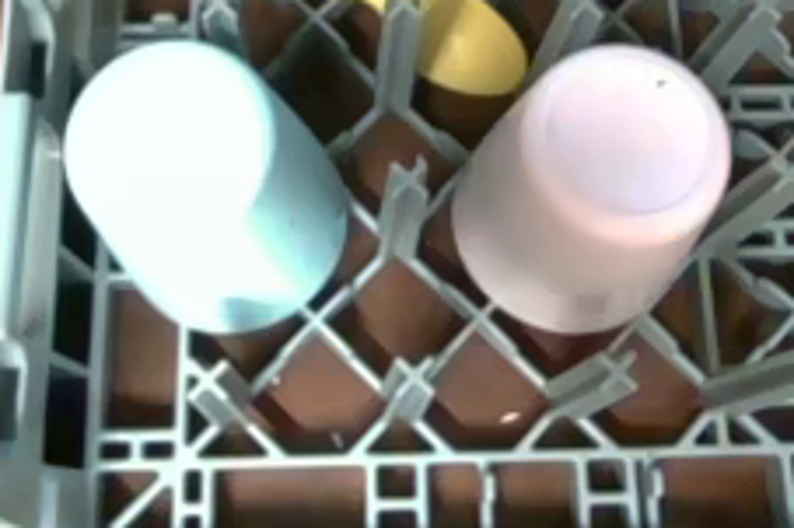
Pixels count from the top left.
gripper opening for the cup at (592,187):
2 inches
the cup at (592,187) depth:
11 inches
